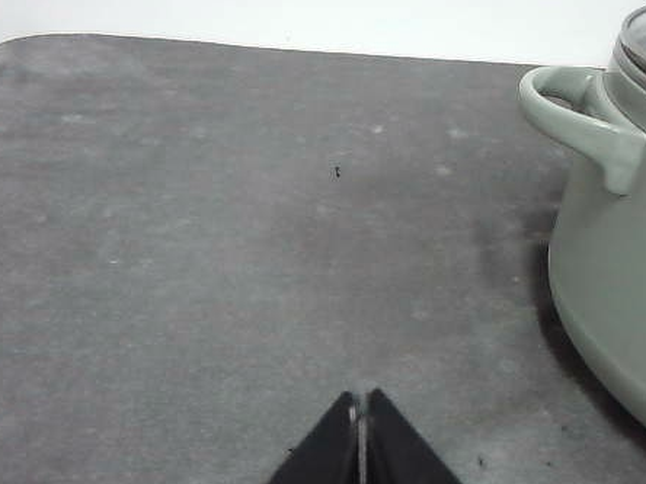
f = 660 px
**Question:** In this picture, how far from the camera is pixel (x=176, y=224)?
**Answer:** Pixel (x=176, y=224) sits about 16.0 inches away.

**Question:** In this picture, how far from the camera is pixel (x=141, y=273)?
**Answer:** Pixel (x=141, y=273) sits about 14.3 inches away.

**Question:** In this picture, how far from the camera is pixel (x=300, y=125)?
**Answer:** Pixel (x=300, y=125) sits about 21.6 inches away.

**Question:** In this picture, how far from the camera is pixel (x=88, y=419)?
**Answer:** Pixel (x=88, y=419) sits about 10.9 inches away.

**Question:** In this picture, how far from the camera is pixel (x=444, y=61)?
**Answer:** Pixel (x=444, y=61) sits about 28.2 inches away.

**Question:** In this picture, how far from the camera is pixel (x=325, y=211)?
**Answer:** Pixel (x=325, y=211) sits about 16.8 inches away.

